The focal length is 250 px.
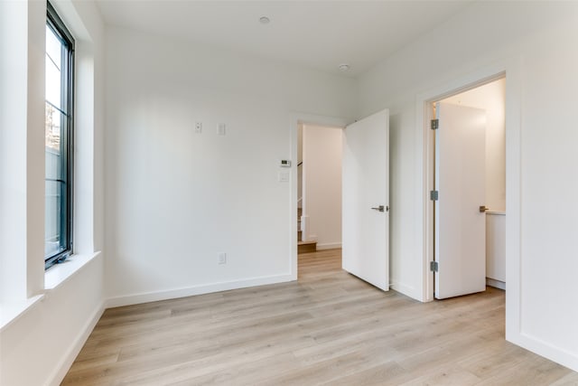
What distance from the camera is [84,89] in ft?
6.71

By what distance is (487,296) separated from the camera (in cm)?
270

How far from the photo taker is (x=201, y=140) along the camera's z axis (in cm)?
273

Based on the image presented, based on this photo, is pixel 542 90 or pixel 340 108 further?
pixel 340 108

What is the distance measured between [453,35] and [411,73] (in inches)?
19.0

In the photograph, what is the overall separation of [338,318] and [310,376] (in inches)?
30.6

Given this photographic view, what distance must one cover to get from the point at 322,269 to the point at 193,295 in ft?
5.83

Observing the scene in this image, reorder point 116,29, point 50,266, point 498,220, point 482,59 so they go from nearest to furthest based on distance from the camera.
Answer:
point 50,266, point 482,59, point 116,29, point 498,220

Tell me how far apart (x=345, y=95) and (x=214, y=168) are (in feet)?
6.74

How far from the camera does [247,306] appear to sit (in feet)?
8.06

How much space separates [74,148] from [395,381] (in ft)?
9.26

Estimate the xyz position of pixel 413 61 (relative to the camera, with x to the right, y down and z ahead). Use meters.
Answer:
(1.32, -1.39, 2.67)

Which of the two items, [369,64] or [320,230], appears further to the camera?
[320,230]

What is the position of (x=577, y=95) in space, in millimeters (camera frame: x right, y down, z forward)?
(1781, -602, 1550)

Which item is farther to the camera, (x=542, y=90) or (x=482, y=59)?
(x=482, y=59)

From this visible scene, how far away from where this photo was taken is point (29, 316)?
116 cm

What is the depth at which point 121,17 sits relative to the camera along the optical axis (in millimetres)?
2299

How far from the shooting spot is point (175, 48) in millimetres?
2641

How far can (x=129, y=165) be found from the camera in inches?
97.3

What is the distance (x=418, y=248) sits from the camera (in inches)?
103

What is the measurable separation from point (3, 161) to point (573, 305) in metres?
3.23

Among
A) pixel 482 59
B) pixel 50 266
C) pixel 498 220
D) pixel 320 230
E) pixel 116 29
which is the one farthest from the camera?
pixel 320 230

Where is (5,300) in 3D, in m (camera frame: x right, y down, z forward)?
(-1.27, 0.48, 1.13)
